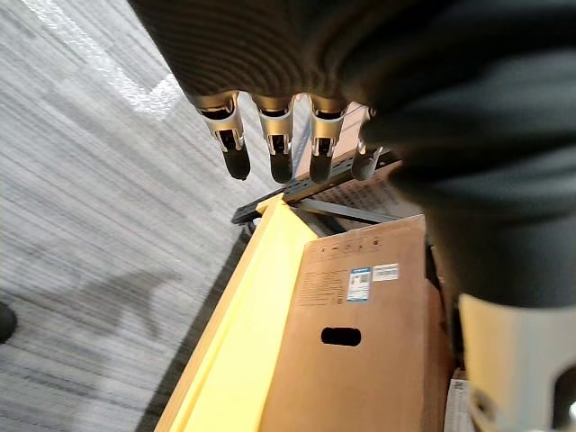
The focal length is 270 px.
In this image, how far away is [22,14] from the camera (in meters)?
0.53

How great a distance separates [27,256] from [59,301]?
9.3cm

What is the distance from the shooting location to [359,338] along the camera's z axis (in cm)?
45.0

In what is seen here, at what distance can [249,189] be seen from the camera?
852 millimetres

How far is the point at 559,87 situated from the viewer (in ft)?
0.14

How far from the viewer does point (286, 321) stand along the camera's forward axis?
1.875 ft

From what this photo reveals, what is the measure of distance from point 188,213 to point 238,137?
60.9 cm

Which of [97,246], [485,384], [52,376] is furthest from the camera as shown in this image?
[97,246]

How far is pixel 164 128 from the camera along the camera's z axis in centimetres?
69.6

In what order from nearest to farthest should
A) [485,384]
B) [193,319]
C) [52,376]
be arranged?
1. [485,384]
2. [52,376]
3. [193,319]

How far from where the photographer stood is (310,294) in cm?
55.7

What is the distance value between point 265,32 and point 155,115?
2.470ft

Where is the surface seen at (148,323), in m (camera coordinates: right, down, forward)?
(-0.314, 0.211, 0.579)

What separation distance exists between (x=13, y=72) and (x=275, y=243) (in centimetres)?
59.5

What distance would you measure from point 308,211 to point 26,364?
57.3 centimetres

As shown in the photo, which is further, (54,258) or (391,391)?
(54,258)

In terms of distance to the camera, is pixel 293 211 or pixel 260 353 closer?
pixel 260 353

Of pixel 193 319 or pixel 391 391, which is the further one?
pixel 193 319

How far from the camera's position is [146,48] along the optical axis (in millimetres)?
704

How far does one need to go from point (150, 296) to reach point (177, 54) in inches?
24.77

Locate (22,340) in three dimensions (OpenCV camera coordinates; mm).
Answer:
(-452, 193, 446)

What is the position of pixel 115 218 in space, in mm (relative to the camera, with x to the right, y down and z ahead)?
(-385, -12, 583)

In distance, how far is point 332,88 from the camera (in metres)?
0.07
